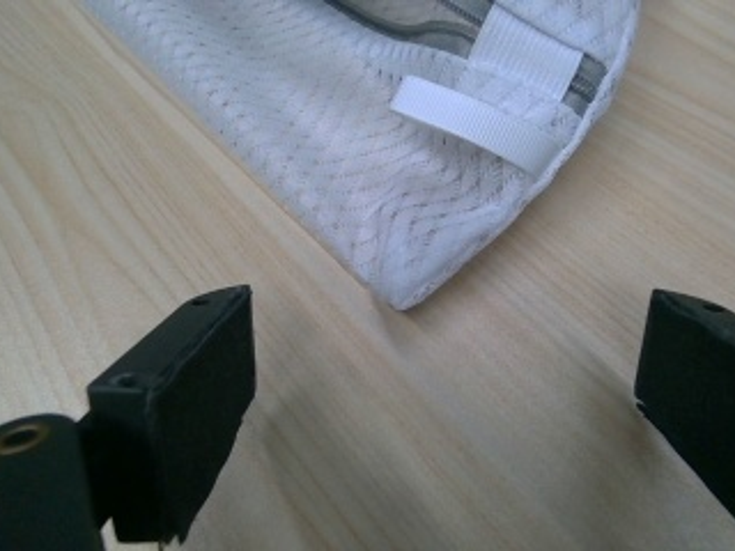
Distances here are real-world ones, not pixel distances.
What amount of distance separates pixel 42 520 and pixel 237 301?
0.041 metres

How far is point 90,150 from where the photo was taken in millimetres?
149

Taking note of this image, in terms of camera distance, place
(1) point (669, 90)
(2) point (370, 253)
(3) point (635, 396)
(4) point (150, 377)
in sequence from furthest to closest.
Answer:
(1) point (669, 90) > (2) point (370, 253) > (3) point (635, 396) > (4) point (150, 377)

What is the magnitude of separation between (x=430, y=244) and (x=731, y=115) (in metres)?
0.101

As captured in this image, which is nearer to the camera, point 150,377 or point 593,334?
point 150,377

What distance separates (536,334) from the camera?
0.110 metres

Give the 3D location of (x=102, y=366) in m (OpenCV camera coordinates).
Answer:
(-0.060, 0.021, 0.116)

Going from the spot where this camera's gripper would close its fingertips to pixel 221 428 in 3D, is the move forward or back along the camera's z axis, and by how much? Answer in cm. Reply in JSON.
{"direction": "back", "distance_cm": 3.4}

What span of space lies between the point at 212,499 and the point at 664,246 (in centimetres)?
11.7

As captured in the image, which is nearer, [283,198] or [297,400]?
[297,400]

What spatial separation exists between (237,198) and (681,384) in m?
0.110

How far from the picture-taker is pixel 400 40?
15.4 centimetres

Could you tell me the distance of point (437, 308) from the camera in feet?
0.378

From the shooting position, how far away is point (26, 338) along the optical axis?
0.121 metres

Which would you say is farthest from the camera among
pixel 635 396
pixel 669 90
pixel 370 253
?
pixel 669 90

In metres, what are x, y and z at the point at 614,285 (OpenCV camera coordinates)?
(0.058, 0.002, 0.114)

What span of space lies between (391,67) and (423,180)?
0.144ft

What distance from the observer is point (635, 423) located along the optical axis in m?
0.099

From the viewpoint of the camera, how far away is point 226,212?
134 mm

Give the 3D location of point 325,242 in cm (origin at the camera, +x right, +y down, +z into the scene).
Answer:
(-1.0, -0.8, 12.7)

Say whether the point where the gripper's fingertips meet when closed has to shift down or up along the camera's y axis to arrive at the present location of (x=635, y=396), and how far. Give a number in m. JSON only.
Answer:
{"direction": "down", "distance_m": 0.019}

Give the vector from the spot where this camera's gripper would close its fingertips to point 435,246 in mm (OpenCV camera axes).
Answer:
(0, -13, 4)

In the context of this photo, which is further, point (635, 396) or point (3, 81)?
point (3, 81)

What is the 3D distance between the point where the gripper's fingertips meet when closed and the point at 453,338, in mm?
9

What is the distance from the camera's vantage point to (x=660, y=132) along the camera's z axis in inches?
5.39

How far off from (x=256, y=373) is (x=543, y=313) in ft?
0.214

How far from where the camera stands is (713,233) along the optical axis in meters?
0.120
